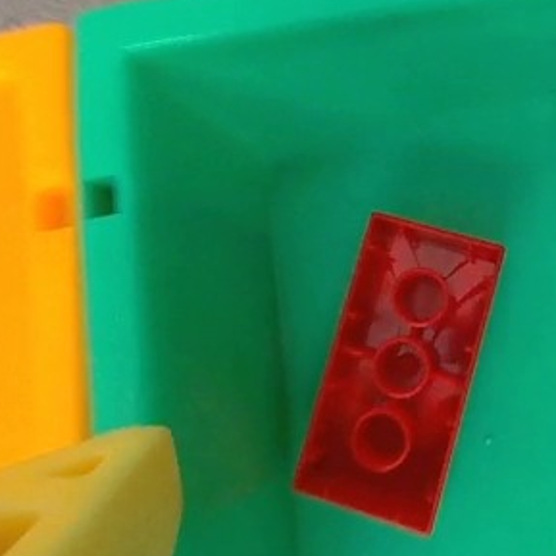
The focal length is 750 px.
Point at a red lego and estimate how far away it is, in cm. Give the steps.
Position in the image: (389, 410)
Edges: (361, 511), (436, 230)
Size in pixels = √((436 - 361)² + (511 - 230)²) = 291 px
Actual size ≈ 6.3 cm
Distance from the camera = focal length × actual size / size in pixels = 750 × 6.3 / 291 = 16.2 cm
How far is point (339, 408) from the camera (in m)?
0.167
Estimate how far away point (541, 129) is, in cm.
18.6
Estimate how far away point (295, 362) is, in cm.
19.0
